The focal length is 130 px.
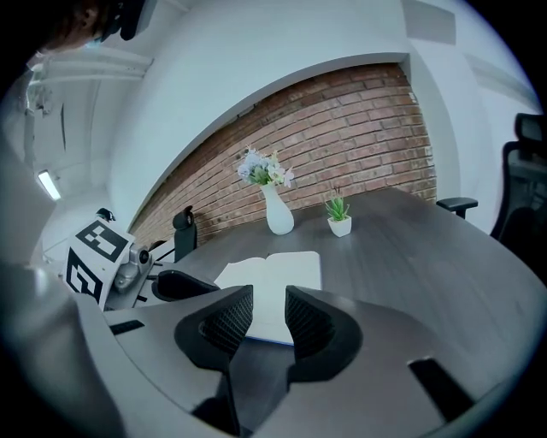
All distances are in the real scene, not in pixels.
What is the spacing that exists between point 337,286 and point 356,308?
0.172 metres

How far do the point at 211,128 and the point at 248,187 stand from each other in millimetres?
456

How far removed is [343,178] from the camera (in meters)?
0.626

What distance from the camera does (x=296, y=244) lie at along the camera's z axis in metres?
0.400

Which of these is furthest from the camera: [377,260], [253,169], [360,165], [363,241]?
[360,165]

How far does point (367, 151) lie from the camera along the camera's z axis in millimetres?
529

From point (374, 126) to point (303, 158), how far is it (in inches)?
16.92

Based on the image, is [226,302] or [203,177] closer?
[226,302]

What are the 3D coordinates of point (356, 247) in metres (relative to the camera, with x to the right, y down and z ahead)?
(0.206, 0.058, 0.269)

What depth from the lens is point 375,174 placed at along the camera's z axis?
0.552m

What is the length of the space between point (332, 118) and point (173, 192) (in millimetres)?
1464

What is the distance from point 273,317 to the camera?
18.2 cm

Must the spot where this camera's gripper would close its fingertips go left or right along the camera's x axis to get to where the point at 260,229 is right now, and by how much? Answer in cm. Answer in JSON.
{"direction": "left", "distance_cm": 4.3}

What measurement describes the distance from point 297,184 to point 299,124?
1.111 feet

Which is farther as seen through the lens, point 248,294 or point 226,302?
point 248,294

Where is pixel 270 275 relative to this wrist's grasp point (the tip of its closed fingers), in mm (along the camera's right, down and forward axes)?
(9, 70, 186)

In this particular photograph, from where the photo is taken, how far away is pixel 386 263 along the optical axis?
0.189 m

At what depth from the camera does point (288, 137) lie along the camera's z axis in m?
0.641

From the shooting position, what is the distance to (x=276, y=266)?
1.036ft

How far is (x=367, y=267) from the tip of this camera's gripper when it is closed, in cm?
22.2

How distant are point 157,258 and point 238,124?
1381mm

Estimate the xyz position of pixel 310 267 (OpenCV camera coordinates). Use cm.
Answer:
(9.0, 9.7, 26.8)

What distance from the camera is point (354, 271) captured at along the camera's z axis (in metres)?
0.214

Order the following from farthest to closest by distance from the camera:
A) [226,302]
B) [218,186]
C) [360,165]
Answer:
1. [218,186]
2. [360,165]
3. [226,302]

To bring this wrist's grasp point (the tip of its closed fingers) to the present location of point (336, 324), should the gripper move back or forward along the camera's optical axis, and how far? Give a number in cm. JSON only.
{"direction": "back", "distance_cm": 5.5}

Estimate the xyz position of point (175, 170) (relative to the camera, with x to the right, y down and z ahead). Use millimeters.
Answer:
(-888, -495, 1010)

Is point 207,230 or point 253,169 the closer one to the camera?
point 253,169
